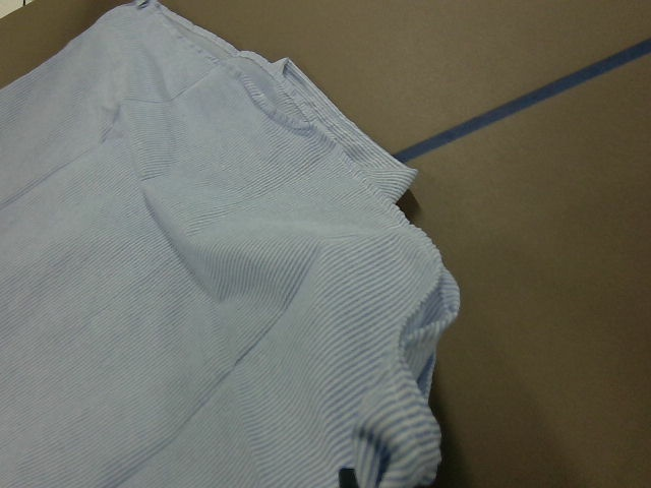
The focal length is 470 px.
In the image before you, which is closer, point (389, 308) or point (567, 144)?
point (389, 308)

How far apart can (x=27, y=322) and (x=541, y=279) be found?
33.5cm

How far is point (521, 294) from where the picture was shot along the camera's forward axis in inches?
10.35

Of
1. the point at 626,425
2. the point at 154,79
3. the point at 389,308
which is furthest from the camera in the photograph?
the point at 154,79

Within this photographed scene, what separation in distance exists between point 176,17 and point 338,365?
0.384 meters

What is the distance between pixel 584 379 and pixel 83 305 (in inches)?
11.96

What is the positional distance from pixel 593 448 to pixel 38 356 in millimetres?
332

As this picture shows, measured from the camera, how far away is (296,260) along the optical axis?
0.229 metres

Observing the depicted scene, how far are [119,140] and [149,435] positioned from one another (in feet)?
0.725

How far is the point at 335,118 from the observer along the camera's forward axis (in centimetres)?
33.9

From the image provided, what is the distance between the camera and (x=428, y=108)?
0.328m

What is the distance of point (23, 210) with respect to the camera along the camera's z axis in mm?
384

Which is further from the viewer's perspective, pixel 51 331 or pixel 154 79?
pixel 154 79

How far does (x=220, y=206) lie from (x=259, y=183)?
0.103 ft

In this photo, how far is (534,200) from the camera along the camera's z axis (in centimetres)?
28.2

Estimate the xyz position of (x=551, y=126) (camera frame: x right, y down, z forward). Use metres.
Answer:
(0.143, -0.074, 0.298)

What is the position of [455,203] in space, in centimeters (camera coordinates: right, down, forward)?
(8.0, -2.4, 29.5)

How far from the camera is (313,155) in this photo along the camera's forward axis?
1.033 feet

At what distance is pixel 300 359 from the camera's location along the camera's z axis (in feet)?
0.682

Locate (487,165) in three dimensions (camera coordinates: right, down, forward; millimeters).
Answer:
(102, -49, 300)

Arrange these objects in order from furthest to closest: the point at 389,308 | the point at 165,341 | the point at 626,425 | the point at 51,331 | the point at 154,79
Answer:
the point at 154,79
the point at 51,331
the point at 165,341
the point at 626,425
the point at 389,308

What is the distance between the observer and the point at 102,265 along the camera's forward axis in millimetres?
321
